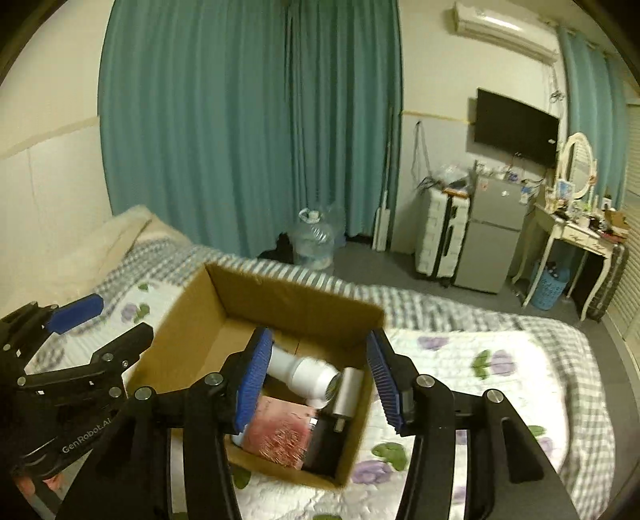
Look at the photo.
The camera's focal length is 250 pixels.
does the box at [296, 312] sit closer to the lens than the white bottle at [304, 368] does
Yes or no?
No
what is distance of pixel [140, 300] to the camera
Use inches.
14.6 in
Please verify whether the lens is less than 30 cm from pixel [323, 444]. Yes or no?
Yes
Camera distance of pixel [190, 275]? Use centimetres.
45.0 cm
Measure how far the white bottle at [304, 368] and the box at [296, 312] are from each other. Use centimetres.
7.9 cm
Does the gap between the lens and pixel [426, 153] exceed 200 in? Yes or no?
No
